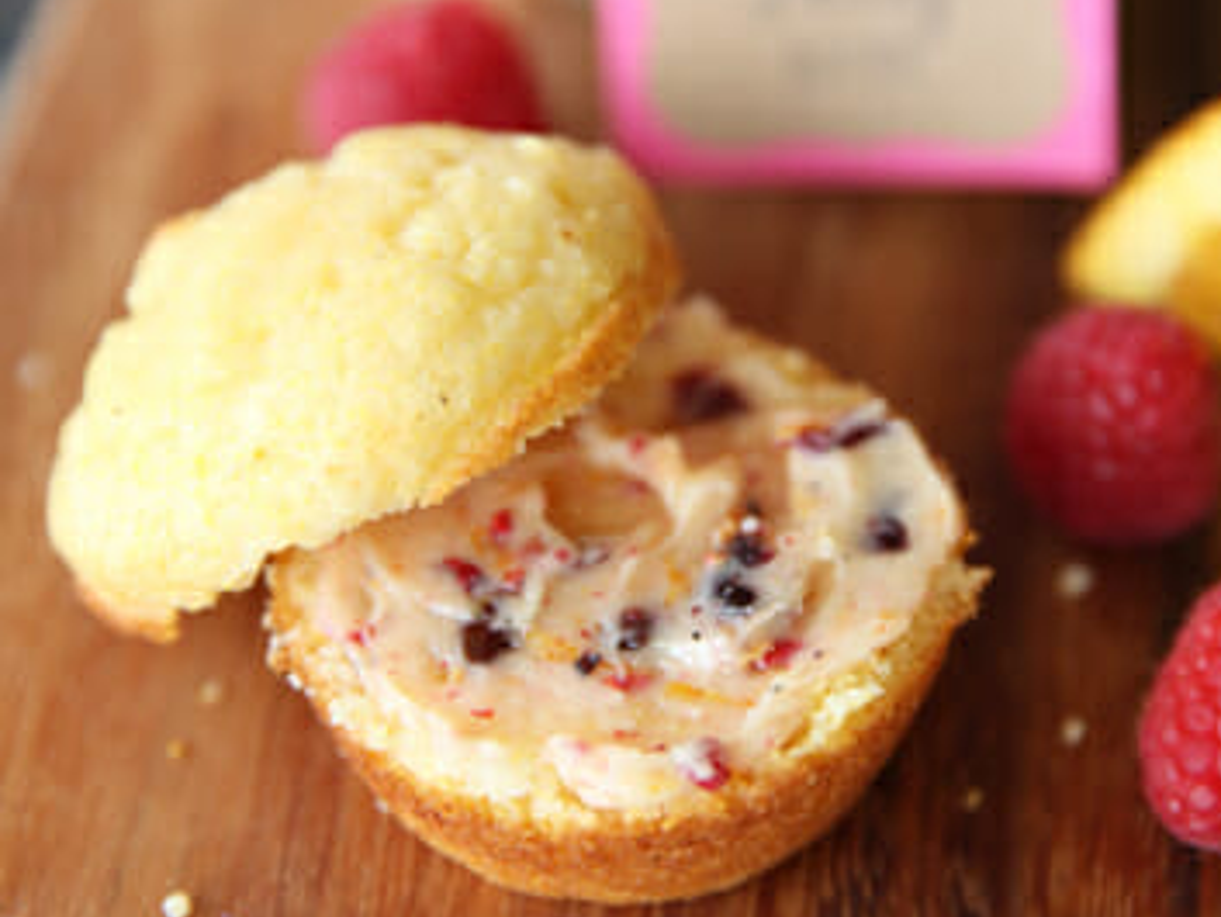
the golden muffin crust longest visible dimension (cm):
6
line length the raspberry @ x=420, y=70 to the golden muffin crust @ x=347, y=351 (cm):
7
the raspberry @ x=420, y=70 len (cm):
2
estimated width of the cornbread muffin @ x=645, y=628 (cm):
6
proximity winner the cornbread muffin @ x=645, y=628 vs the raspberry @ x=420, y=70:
cornbread muffin
